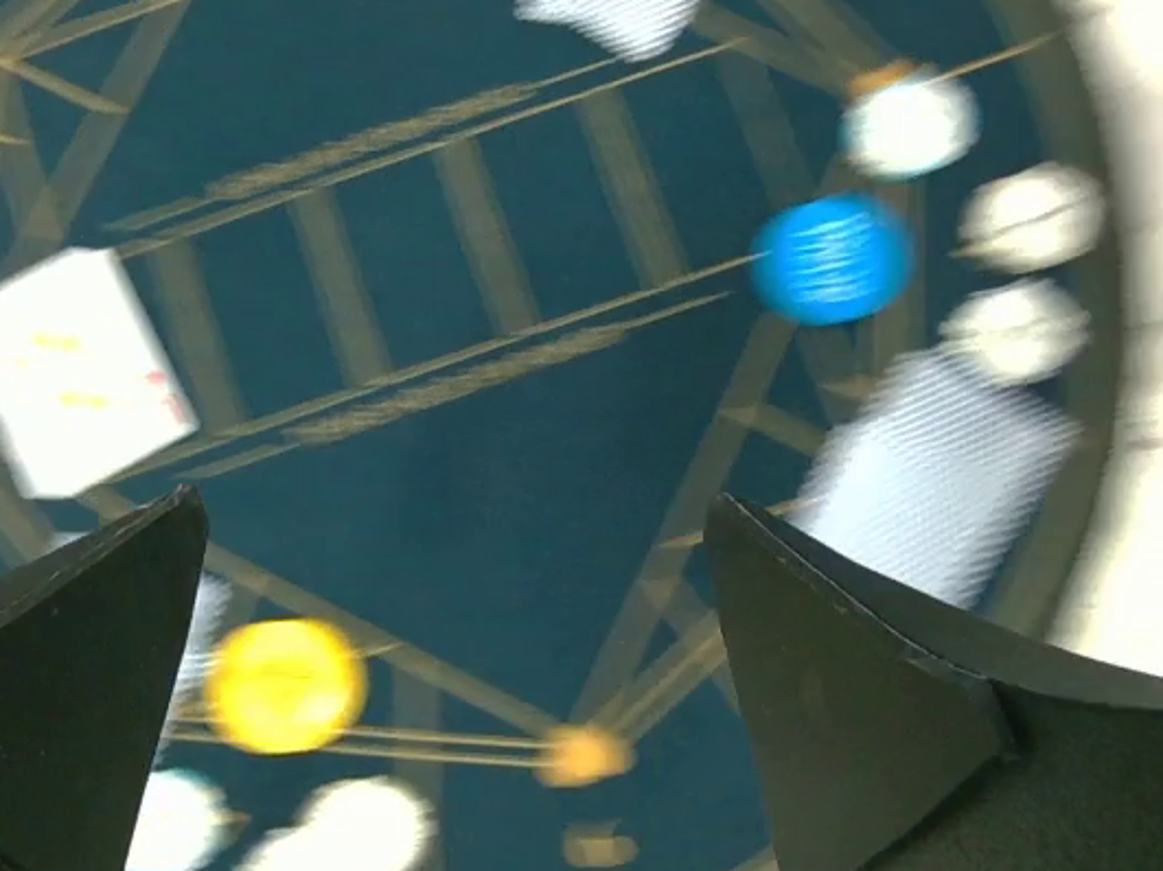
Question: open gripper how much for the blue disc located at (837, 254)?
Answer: ~6.4 centimeters

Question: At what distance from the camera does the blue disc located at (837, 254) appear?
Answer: ~34.2 centimeters

